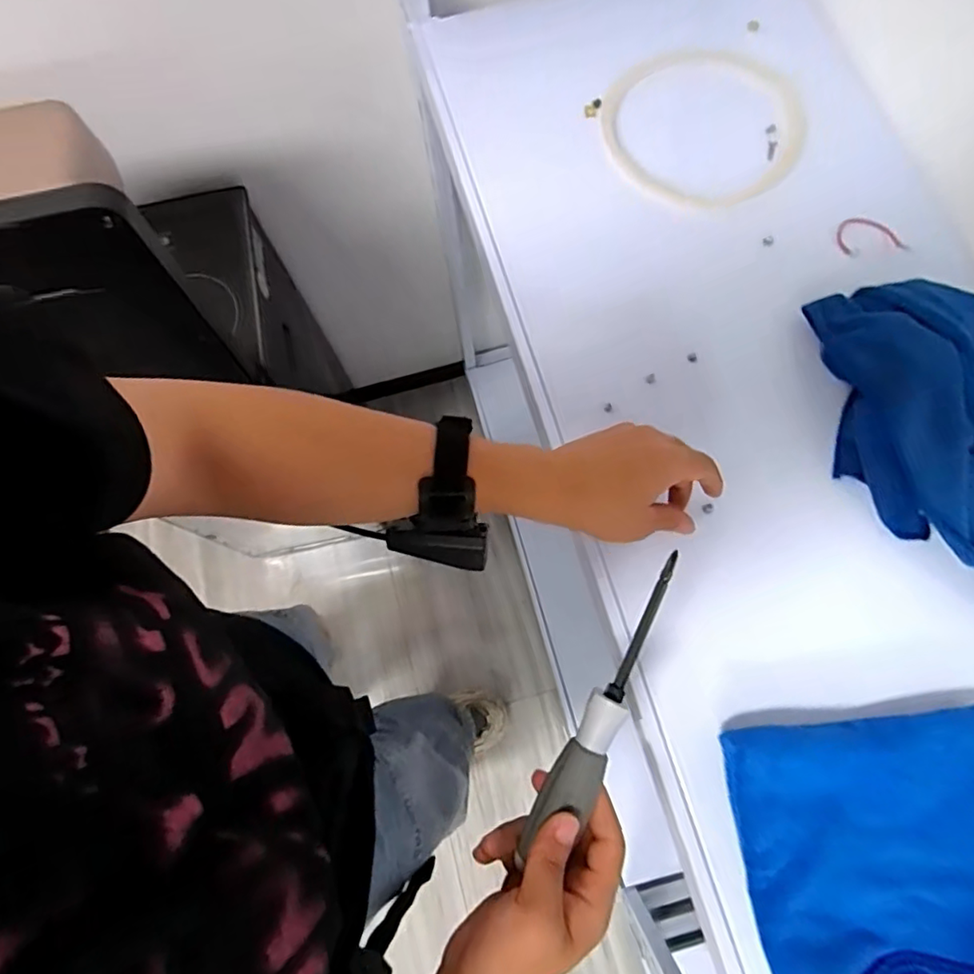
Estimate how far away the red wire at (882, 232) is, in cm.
52.1
